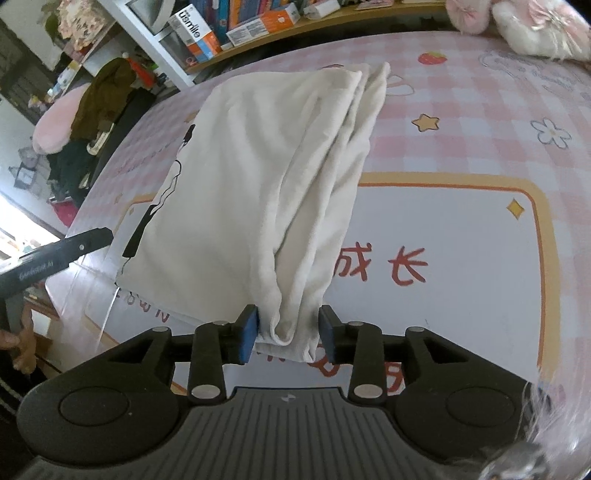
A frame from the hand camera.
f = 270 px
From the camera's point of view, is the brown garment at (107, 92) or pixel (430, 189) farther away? The brown garment at (107, 92).
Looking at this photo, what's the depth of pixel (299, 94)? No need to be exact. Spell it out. Twenty-six centimetres.
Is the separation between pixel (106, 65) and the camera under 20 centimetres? No.
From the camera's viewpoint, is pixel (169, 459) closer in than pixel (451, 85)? Yes.
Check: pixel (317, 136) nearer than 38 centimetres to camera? Yes.
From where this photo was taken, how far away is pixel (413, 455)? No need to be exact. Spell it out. Three centimetres.
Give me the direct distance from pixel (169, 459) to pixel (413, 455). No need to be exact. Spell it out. Four centimetres.
